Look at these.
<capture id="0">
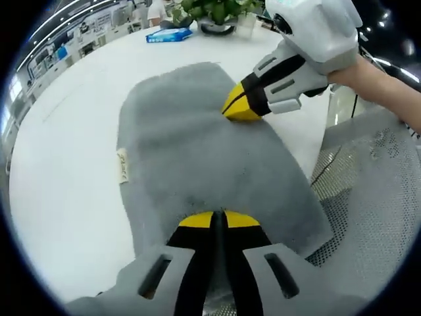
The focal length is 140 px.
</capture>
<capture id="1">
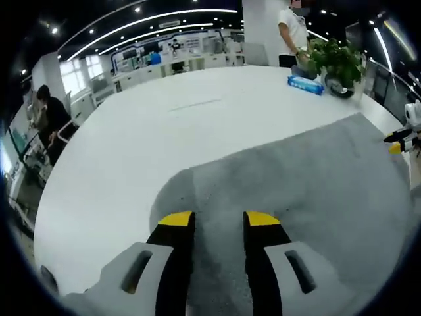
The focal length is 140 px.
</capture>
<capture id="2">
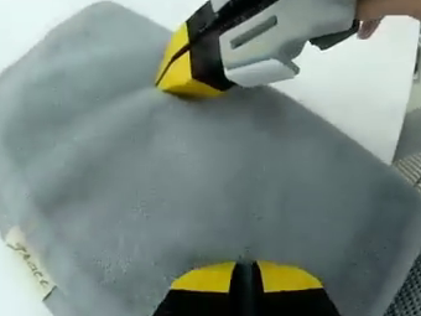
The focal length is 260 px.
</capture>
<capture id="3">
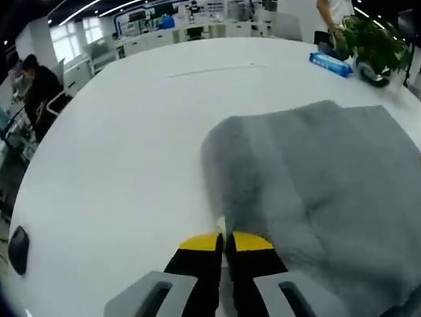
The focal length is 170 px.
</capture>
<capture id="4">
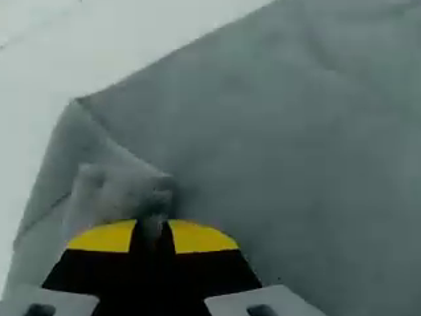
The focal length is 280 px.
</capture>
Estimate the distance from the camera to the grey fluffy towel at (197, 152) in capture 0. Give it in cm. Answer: 14.5
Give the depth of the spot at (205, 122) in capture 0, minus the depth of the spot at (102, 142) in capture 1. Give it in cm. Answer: -11.1
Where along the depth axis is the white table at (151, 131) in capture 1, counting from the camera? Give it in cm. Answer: 27.7
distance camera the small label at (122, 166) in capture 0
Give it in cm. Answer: 12.8
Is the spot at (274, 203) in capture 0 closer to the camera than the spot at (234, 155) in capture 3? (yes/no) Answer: yes
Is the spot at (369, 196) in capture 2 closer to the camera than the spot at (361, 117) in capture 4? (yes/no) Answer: yes
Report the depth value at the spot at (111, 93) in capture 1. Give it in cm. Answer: 172.4
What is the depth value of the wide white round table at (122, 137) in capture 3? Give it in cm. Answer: 24.6
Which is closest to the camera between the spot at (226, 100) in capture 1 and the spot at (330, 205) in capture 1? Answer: spot at (330, 205) in capture 1
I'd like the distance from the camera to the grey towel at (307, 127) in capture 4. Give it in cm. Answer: 18.0
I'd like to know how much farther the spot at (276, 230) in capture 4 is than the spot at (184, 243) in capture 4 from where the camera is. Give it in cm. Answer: 4.7
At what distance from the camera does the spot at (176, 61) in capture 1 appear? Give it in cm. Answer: 227.1
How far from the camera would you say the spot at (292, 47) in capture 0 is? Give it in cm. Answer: 9.9
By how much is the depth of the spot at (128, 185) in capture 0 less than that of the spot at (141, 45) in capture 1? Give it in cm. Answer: 338.9
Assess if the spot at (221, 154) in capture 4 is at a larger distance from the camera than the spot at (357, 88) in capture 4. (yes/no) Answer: no
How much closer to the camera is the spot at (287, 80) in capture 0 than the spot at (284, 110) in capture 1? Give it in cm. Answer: 20.3
